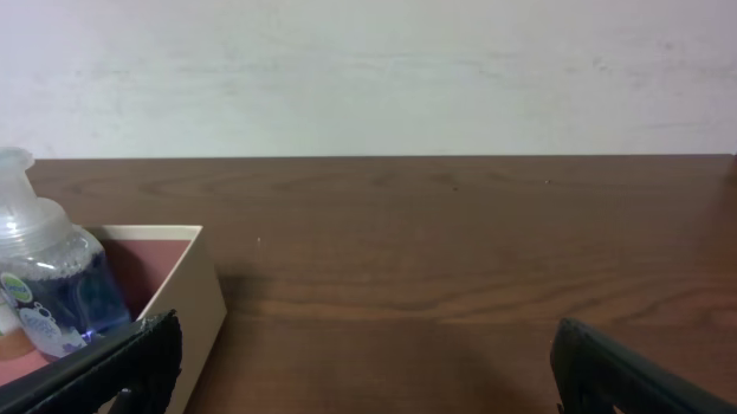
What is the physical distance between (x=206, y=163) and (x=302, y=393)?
45.2cm

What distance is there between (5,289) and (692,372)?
1.541ft

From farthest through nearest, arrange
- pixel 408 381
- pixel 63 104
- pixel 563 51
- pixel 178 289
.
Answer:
pixel 63 104, pixel 563 51, pixel 408 381, pixel 178 289

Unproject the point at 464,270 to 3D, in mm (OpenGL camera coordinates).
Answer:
(94, -62, -378)

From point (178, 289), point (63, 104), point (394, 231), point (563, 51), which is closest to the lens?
point (178, 289)

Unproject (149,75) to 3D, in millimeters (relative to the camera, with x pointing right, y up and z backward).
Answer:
(-326, 197, -562)

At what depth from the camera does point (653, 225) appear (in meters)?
0.443

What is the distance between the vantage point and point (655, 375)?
6.6cm

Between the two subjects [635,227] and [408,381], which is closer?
[408,381]

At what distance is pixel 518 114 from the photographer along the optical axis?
571mm

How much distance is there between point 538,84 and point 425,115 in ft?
0.540

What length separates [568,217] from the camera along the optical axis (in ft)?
1.511

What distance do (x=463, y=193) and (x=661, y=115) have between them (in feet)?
1.078

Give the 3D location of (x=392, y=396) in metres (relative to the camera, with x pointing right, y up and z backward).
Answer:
(0.016, -0.131, -0.265)

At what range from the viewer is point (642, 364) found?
0.070 meters

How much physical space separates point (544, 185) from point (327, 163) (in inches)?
12.48

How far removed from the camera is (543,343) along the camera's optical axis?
0.988ft

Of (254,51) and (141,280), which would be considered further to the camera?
(254,51)

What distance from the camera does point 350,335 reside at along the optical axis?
31.2 centimetres

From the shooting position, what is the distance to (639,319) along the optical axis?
0.320 meters

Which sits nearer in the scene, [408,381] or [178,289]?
[178,289]

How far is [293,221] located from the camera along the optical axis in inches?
18.09

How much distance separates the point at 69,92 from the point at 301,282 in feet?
1.702
